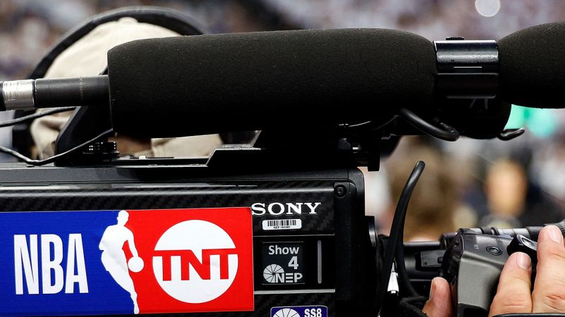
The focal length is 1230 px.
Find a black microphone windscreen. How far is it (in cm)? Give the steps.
Location: (268, 79)
Endpoints: (111, 91), (434, 69)
Apparent size = √((434 − 111)² + (91 − 69)²) = 324 px
Actual size ≈ 18.2 cm
Distance = focal length × actual size / apparent size = 1230 × 18.2 / 324 = 69.1 cm
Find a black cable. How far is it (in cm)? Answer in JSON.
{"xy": [394, 240], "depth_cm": 73.0}
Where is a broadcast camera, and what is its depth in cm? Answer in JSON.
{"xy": [283, 227], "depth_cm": 70.3}
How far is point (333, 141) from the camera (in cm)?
72.5
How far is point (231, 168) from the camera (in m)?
0.715
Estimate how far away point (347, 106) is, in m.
0.695
